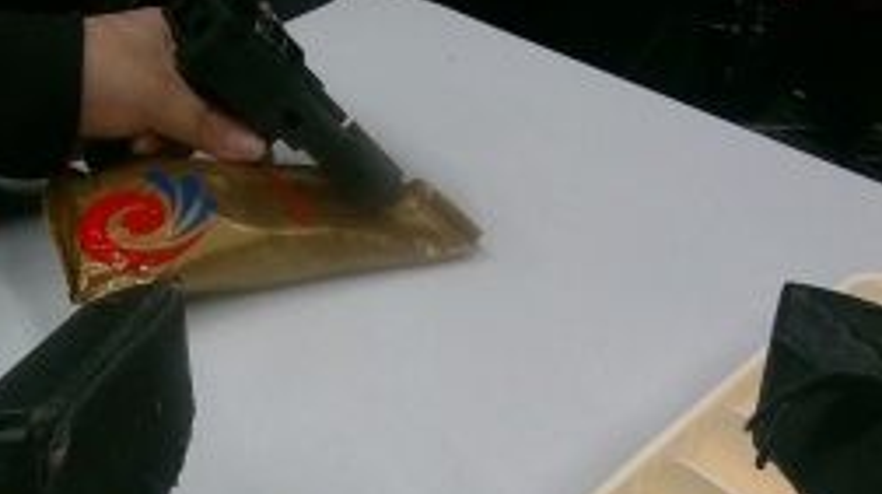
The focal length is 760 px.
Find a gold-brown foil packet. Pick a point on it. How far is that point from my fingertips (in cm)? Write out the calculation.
Where the fingertips would meet: at (457, 334), depth: about 11.2 cm
Gold-brown foil packet: at (215, 225), depth: about 33.0 cm
Forward = object depth - fingertip depth = 33.0 - 11.2 = 21.8 cm
Right of the fingertips: about -8.8 cm
Down from the fingertips: about -3.4 cm
Total distance = sqrt(forward^2 + right^2 + down^2) = sqrt(21.8^2 + (-8.8)^2 + (-3.4)^2) = 23.8 cm
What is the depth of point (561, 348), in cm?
33.0
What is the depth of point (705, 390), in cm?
31.5
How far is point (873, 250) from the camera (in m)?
0.407
